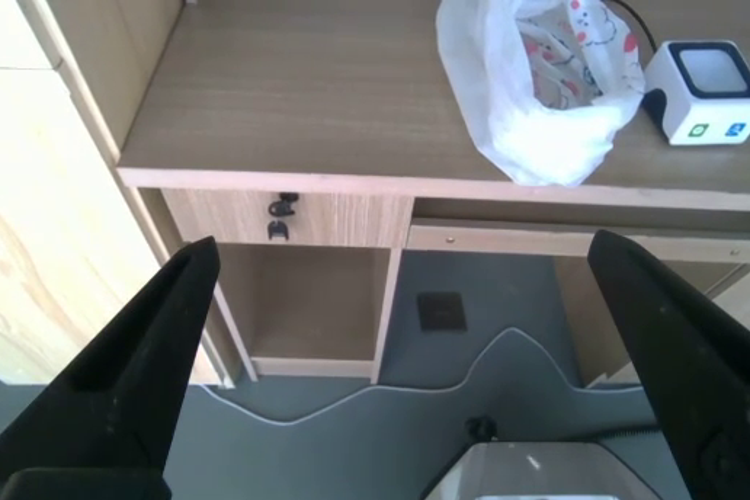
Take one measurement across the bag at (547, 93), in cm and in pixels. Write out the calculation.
True size: about 17.4 cm
Edges: (455, 93), (643, 93)
Size in pixels = 643 - 455 = 188 px
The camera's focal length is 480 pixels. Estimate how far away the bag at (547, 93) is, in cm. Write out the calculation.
Distance from the camera = focal length * true size / size in pixels = 480 * 17.4 / 188 = 44.4 cm
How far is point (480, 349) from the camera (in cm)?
108.0
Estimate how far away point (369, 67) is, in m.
0.572
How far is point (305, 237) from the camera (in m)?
0.569
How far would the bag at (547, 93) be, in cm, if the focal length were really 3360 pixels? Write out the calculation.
Distance from the camera = focal length * true size / size in pixels = 3360 * 17.4 / 188 = 311.0 cm
